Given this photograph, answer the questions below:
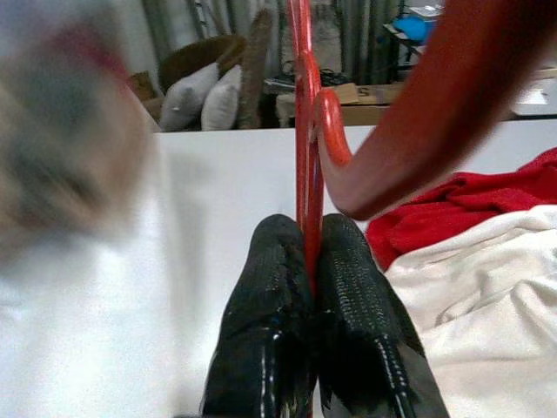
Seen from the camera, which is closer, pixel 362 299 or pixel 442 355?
pixel 362 299

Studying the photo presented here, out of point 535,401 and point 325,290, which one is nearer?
point 325,290

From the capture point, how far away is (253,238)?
0.264ft

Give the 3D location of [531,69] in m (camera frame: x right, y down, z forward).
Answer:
(0.032, -0.017, 0.045)

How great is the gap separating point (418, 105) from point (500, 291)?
178 millimetres

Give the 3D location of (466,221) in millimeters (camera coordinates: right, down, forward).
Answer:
(126, 11, 235)

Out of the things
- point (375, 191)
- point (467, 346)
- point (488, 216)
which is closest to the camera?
point (375, 191)

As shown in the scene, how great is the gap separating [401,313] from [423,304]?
0.607 feet

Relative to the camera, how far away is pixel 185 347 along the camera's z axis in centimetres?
24.0

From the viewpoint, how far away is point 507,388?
0.537 feet

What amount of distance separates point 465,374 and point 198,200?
0.34 meters

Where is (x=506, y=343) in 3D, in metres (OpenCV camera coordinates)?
(0.111, 0.067, 0.170)

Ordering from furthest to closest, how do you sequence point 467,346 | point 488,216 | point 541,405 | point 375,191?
point 488,216 → point 467,346 → point 541,405 → point 375,191

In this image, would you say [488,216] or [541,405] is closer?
[541,405]

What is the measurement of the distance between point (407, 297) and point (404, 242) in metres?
0.04

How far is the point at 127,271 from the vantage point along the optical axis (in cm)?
29.3

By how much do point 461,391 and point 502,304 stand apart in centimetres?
4.8

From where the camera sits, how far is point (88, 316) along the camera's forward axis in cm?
25.0

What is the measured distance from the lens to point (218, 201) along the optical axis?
43.7cm

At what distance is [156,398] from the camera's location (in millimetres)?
207

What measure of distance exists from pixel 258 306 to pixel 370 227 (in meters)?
0.27

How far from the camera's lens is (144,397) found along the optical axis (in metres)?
0.21

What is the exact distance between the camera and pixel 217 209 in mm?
420
